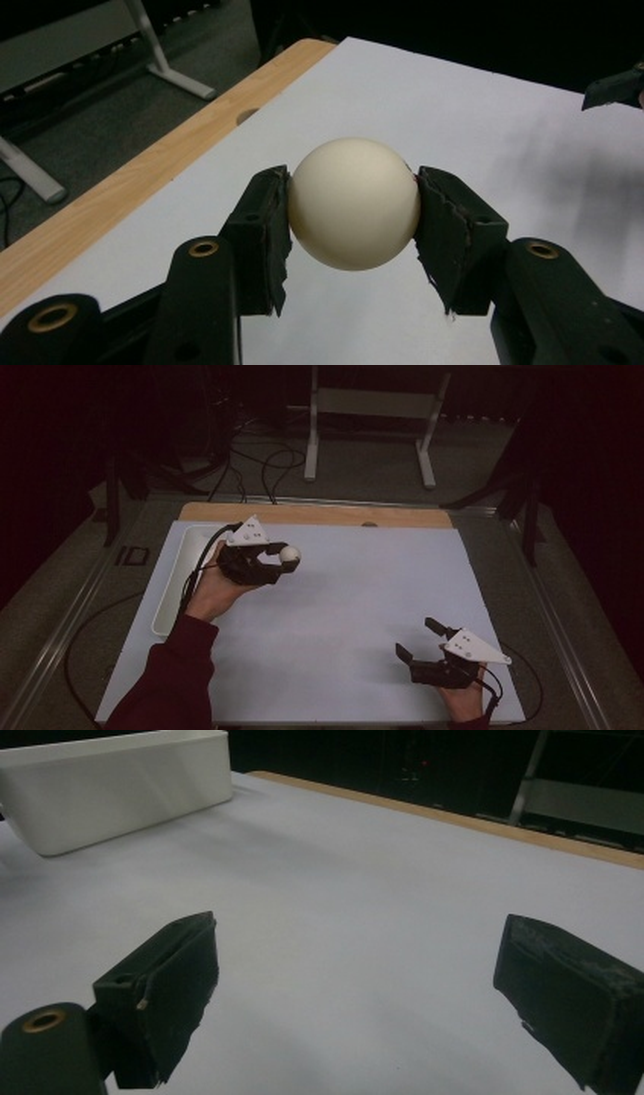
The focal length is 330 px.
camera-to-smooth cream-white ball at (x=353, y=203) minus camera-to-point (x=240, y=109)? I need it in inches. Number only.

-16

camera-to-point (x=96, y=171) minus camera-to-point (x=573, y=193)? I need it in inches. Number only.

37

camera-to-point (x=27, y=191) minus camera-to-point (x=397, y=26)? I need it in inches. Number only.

8

